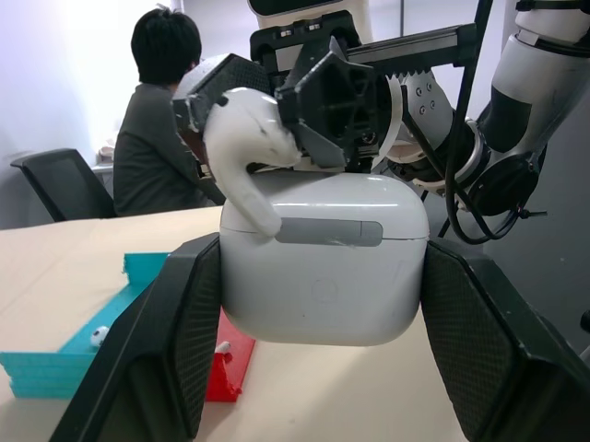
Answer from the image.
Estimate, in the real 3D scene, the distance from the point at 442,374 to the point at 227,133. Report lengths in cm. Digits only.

6.9

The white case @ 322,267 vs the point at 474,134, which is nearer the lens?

white case @ 322,267

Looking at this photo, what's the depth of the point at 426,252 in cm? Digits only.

9.0

